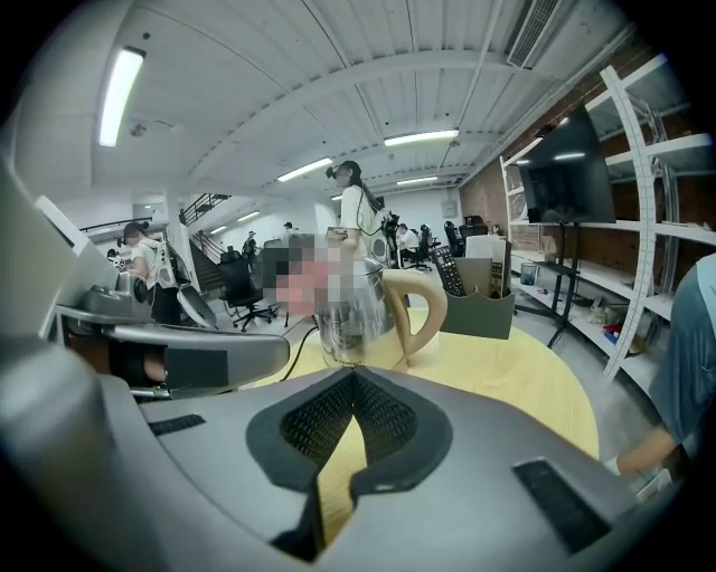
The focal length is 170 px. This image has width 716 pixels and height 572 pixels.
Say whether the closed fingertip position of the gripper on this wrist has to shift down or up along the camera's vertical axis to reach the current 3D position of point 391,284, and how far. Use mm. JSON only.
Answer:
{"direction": "up", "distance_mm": 50}

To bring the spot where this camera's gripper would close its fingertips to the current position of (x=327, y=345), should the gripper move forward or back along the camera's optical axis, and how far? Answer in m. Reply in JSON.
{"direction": "forward", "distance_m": 0.159}

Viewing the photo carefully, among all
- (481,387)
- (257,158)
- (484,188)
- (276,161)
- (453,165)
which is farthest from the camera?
(453,165)

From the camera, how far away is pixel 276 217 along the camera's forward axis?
507.4 cm

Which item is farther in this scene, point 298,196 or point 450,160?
point 298,196

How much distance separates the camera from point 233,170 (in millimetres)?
2666

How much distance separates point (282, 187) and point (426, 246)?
435.0 centimetres

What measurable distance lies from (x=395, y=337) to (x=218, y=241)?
7.221m

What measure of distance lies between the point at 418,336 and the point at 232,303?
2551mm

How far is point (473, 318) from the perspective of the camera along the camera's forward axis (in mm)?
323

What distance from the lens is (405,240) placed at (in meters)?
3.768

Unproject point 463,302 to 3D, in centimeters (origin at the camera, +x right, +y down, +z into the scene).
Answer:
(23.8, 4.5, 33.2)

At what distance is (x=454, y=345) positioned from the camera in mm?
312

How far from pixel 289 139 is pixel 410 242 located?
10.570 ft

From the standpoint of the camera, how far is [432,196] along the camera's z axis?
15.670ft

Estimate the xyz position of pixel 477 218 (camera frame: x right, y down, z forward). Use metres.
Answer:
(1.891, -0.987, 2.196)

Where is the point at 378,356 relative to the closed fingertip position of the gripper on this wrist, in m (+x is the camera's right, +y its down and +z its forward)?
(0.042, 0.060, 0.133)

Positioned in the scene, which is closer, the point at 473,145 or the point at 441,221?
the point at 473,145

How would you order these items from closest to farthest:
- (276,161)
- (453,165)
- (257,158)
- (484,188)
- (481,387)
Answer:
1. (481,387)
2. (257,158)
3. (276,161)
4. (484,188)
5. (453,165)

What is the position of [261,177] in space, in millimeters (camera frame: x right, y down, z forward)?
(-2271, -2545, 3398)

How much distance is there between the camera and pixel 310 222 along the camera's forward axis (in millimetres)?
5154

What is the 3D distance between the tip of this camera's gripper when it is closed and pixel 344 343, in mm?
143

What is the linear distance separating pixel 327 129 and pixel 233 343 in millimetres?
3357

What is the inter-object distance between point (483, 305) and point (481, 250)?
2.140m

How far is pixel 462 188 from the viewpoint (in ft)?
14.741

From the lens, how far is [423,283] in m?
0.224

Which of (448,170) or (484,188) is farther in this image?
(448,170)
